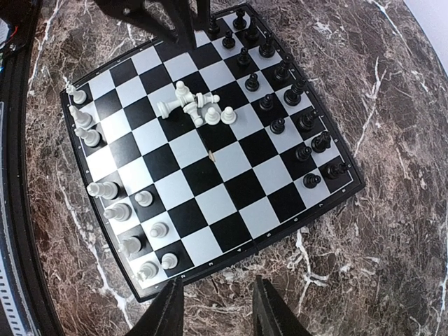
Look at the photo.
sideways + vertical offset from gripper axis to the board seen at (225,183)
In the gripper frame, pointing the fingers straight at the board seen at (225,183) calls for a shift of 0.7 cm to the right and 2.9 cm down.
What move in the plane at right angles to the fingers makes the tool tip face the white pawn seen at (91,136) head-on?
Adjust 14.0 cm to the left and 1.6 cm up.
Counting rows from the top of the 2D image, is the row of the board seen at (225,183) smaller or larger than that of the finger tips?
The row number is smaller for the board seen at (225,183).
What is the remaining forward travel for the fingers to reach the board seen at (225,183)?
I'd say 14.7 cm.
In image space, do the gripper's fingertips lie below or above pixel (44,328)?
The gripper's fingertips appear above pixel (44,328) in the image.
